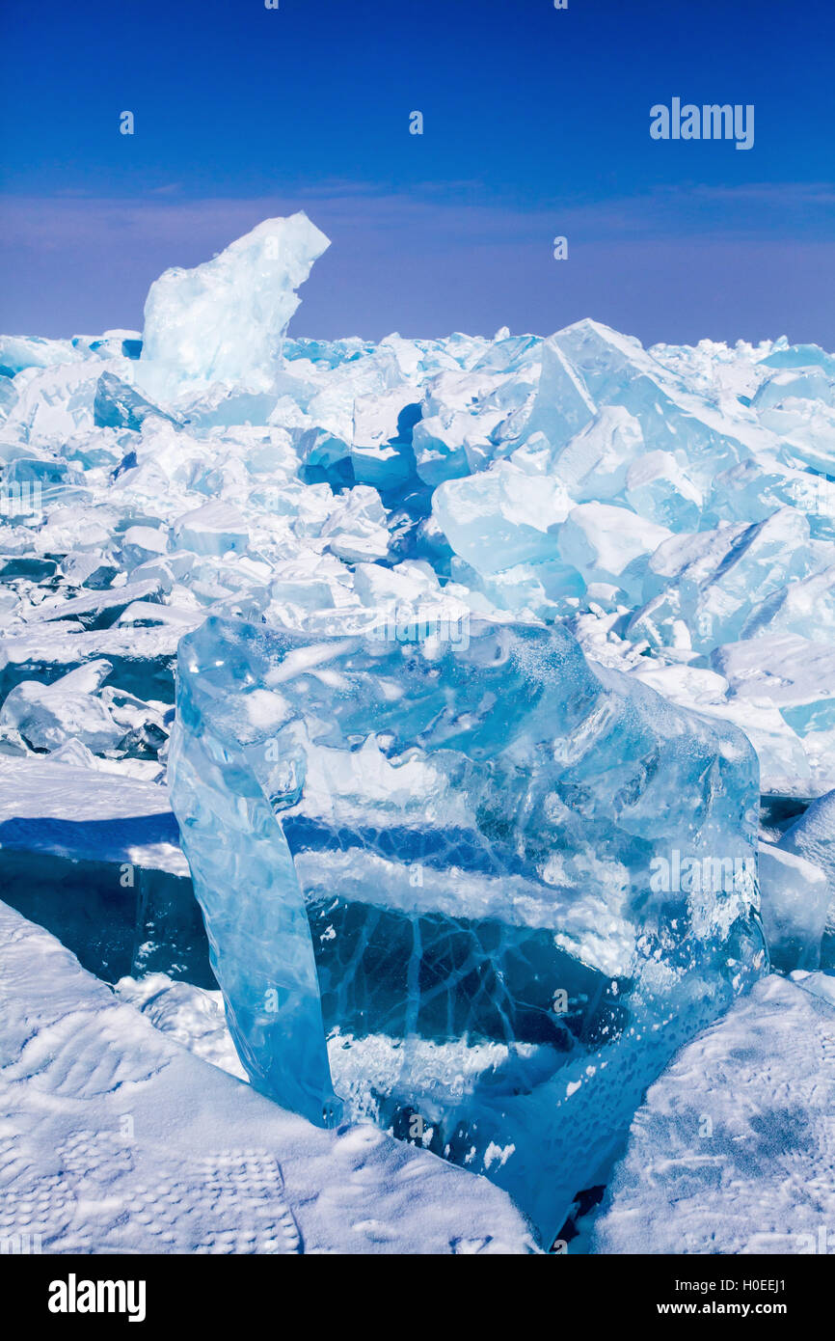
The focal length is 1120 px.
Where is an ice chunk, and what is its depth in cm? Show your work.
Location: (464, 880)
Edges: (179, 681), (679, 1041)
Apparent span = sqrt((679 - 179)**2 + (1041 - 681)**2) = 616 px
Real span ~ 95.0 cm
Depth = focal length * real span / apparent span = 1120 * 95.0 / 616 = 172.7 cm
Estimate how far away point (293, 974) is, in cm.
159.2
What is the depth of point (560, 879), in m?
1.764
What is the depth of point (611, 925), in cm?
176.4
